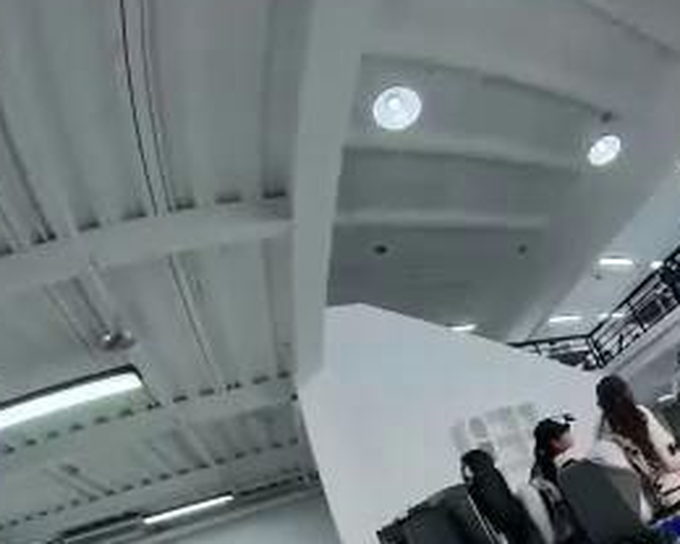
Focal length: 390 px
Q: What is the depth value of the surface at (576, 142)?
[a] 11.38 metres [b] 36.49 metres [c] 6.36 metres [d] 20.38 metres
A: [c] 6.36 metres
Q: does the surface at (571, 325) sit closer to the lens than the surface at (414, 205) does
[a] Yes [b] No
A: [b] No
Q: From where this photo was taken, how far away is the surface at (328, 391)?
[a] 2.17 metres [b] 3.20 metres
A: [b] 3.20 metres
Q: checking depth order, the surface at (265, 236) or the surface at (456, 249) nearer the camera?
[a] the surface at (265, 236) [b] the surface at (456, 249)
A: [a] the surface at (265, 236)
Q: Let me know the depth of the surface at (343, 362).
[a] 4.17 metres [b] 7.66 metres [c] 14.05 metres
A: [a] 4.17 metres
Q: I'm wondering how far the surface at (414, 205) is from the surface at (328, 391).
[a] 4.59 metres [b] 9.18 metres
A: [a] 4.59 metres
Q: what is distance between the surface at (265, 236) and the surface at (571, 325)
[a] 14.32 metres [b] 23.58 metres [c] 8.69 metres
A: [c] 8.69 metres
